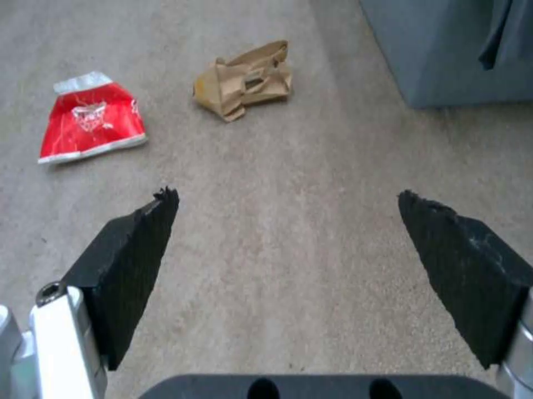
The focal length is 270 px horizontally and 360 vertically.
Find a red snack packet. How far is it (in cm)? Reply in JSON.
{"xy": [95, 119], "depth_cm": 42.6}
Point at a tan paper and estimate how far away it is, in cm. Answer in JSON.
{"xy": [258, 76], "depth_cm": 47.0}
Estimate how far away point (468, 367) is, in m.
0.288
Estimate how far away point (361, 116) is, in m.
0.470
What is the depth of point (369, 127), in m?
0.456
